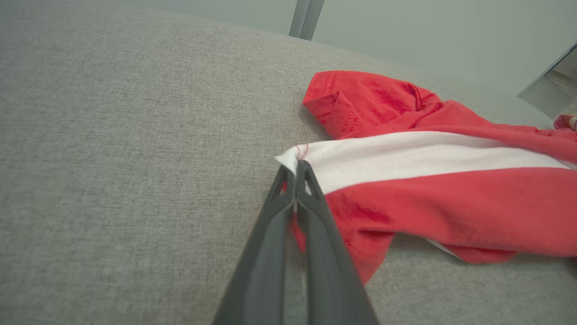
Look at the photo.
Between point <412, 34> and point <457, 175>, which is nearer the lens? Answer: point <457, 175>
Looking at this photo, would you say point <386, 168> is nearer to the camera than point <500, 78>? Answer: Yes
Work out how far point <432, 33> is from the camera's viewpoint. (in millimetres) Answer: 650
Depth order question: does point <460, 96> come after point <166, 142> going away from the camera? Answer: Yes
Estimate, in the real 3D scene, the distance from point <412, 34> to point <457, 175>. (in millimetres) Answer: 686
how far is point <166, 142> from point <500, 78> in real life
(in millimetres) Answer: 1138
